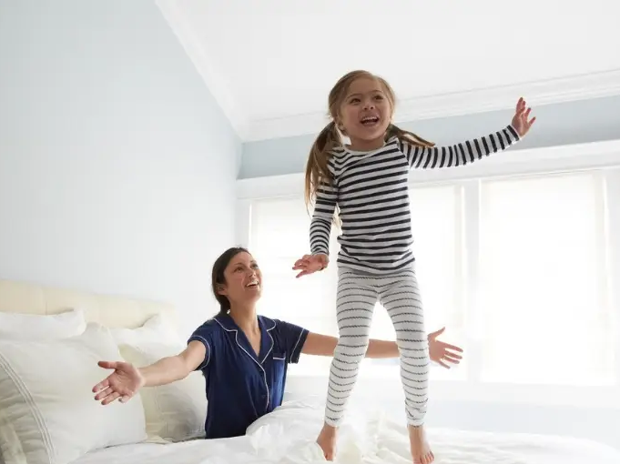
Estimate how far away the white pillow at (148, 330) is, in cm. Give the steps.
Endpoints: (109, 329), (177, 328)
True size: about 29.2 cm
Size in pixels = sqrt((177 - 109)^2 + (329 - 328)^2) = 68 px
Focal length: about 560 px
Depth = focal length * true size / size in pixels = 560 * 29.2 / 68 = 240.5 cm
